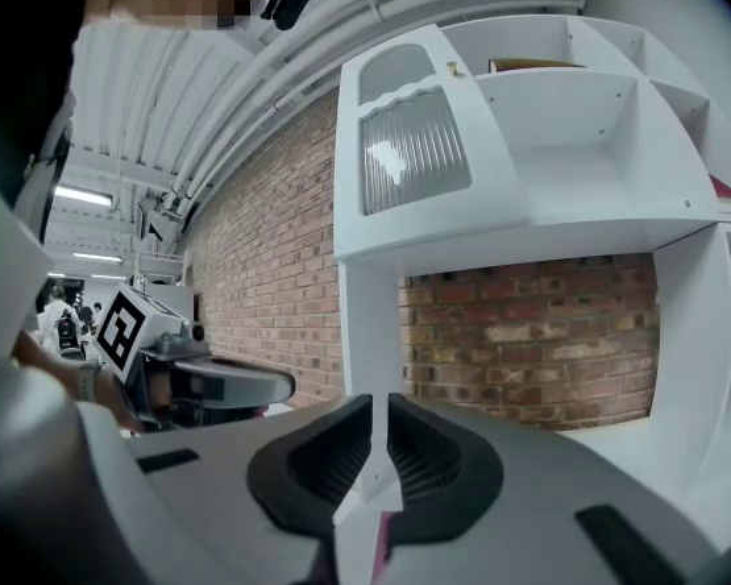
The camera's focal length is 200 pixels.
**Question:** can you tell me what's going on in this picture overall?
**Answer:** a gripper with black fingertips is pointing toward a white cabinet with open shelves, set against a brick wall. off to the left there's another device with a printed marker on it, and some people are in the background under a white ceiling with pipes.

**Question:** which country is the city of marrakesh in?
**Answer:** morocco

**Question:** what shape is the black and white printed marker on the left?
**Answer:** it's a square, tilted over at an angle.

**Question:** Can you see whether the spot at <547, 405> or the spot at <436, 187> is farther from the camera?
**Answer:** the spot at <547, 405>

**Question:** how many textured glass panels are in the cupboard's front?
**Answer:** two panels

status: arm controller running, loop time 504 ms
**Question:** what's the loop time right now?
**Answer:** 504 ms

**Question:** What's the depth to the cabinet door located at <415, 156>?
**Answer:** 285 millimeters

